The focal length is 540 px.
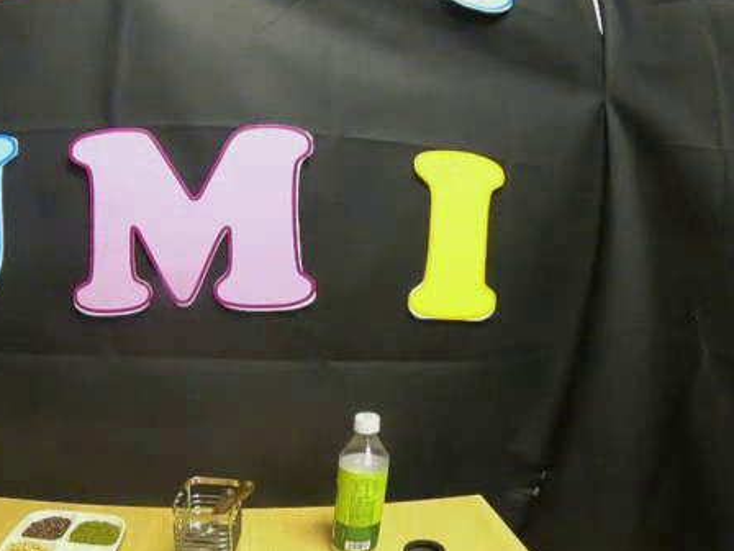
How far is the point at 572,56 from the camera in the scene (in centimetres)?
96.4

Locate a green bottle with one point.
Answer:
(361, 489)

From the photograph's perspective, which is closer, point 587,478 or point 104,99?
point 104,99

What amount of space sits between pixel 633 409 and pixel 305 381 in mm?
619

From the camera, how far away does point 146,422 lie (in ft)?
2.52

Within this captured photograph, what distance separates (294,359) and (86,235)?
15.65 inches

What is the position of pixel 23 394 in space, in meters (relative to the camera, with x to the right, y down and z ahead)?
(-0.548, 0.209, 0.716)

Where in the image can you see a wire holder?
(210,523)

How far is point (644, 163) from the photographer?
91.0cm

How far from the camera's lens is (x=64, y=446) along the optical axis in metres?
0.73

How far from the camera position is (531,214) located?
94.6 centimetres

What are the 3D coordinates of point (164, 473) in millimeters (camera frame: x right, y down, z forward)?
(-324, 370, 778)

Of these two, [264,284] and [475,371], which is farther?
[475,371]

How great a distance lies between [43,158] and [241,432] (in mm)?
605

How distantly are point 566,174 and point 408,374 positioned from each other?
523 millimetres

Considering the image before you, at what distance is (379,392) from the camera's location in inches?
34.41

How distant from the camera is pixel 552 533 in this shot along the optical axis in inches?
38.67

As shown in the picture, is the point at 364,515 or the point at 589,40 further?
the point at 589,40

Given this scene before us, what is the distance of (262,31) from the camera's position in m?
0.82
